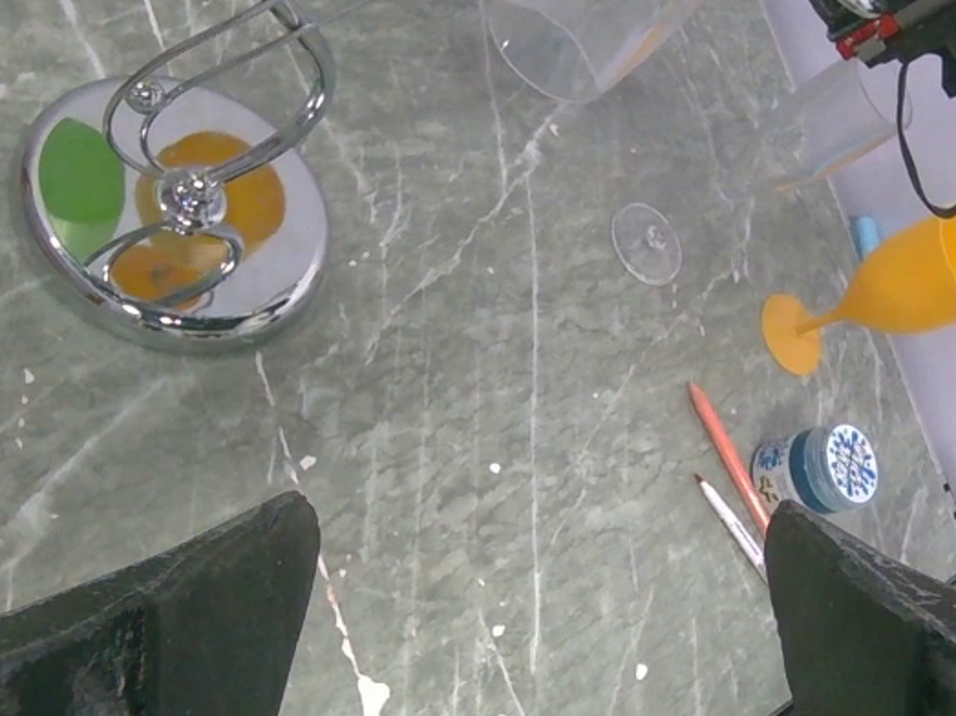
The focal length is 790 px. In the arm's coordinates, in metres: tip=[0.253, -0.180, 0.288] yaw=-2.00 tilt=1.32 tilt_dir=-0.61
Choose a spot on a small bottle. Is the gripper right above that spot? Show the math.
Small bottle: pixel (814, 468)
Going straight down, the gripper lands at: (209, 631)
Offset right in the image ≈ 0.367 m
Offset up in the image ≈ 0.133 m
Image right, in the arm's axes = (cos(yaw), sin(yaw)) = (cos(-2.00), sin(-2.00)) = (-0.416, -0.909)
Image up, in the arm's axes = (-sin(yaw), cos(yaw)) = (0.909, -0.416)
Move = offset right * image right + offset up * image up = 0.367 * (-0.416, -0.909) + 0.133 * (0.909, -0.416) = (-0.032, -0.389) m
New position = tip + move = (0.253, -0.180) + (-0.032, -0.389) = (0.221, -0.569) m
Distance to move = sqrt((-0.032)^2 + (-0.389)^2) = 0.390 m
Lined up (within 0.02 m)? 0.390 >= 0.02, so no
